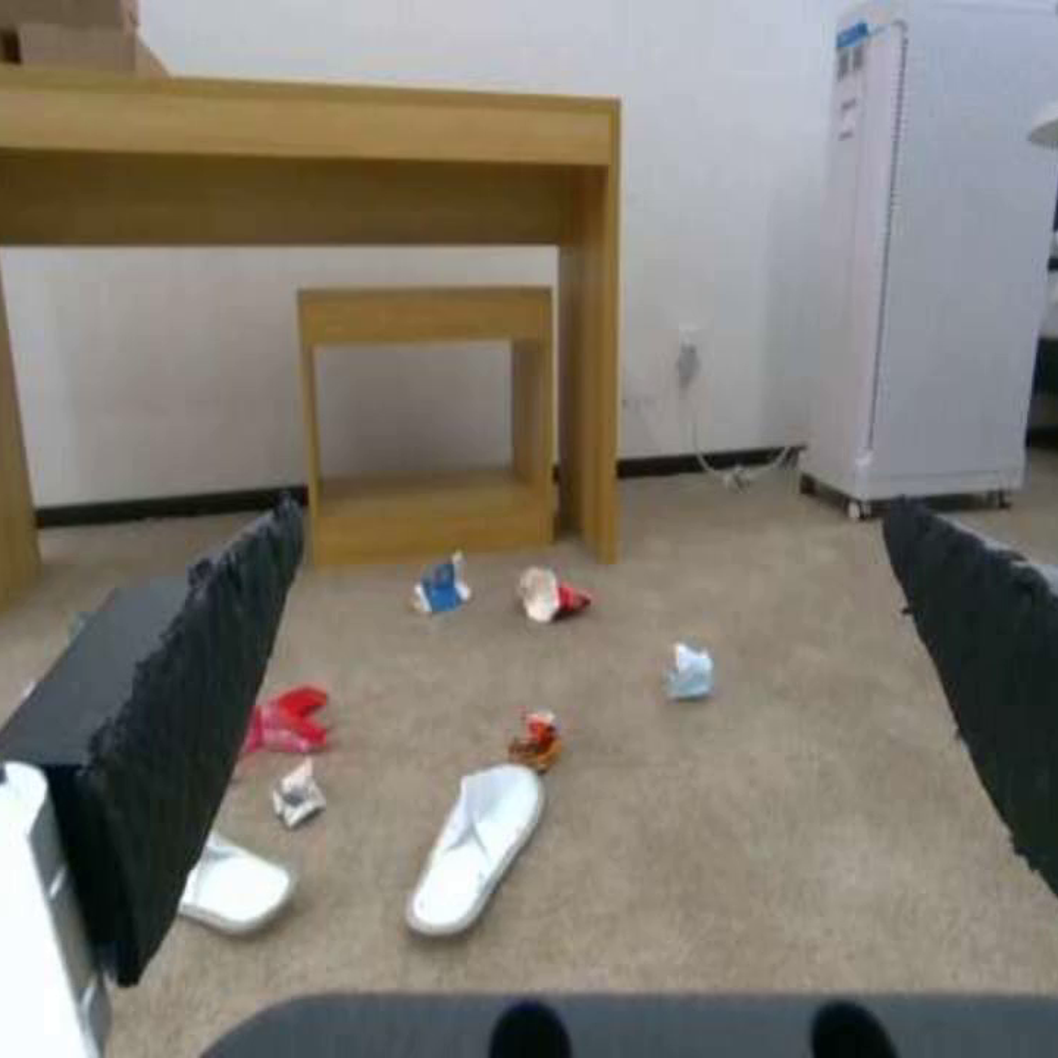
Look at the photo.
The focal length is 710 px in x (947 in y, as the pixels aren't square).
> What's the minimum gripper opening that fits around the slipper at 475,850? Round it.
about 9 centimeters
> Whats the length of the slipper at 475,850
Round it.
about 23 centimeters
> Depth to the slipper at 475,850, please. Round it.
about 82 centimeters
